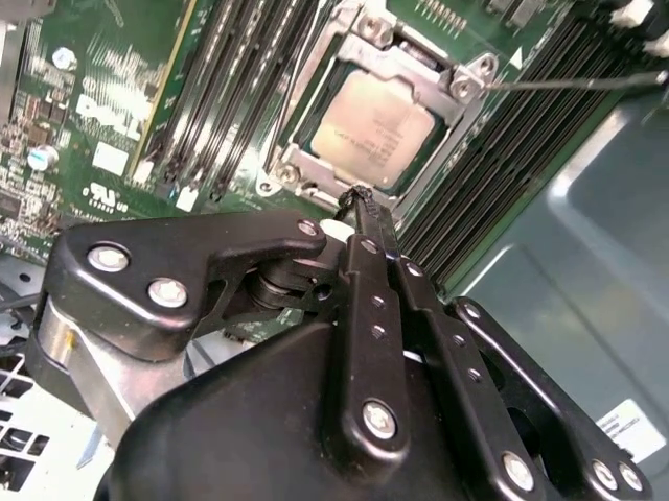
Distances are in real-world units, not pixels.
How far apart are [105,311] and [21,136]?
0.521 ft

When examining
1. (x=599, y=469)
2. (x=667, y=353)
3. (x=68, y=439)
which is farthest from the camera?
(x=68, y=439)

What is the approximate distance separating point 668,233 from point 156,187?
0.652ft

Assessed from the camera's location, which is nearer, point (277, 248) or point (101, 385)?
point (101, 385)

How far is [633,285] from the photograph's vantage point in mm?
148

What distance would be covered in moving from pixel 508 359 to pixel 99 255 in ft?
0.328

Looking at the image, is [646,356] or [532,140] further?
[532,140]

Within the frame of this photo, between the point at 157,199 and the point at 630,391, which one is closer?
the point at 630,391

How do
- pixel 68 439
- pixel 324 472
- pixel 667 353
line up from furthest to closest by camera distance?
1. pixel 68 439
2. pixel 667 353
3. pixel 324 472

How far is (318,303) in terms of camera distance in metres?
0.120

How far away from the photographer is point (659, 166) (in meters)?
0.162

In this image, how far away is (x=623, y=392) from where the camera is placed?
136 mm

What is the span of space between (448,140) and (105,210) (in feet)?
0.546

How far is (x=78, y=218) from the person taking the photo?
20.0cm

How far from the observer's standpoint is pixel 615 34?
0.157 meters

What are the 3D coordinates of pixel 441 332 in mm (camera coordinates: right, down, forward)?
(26, 20, 98)

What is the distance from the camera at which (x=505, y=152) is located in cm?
19.3

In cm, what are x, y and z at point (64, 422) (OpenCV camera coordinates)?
(-14.5, 9.5, 22.1)

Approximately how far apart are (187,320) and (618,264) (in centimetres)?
16.0

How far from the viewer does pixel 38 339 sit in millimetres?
79

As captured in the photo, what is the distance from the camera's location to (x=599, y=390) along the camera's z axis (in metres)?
0.143

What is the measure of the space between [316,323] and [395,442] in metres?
0.035

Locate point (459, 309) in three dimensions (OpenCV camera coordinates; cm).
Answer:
(3.8, 1.9, 12.4)
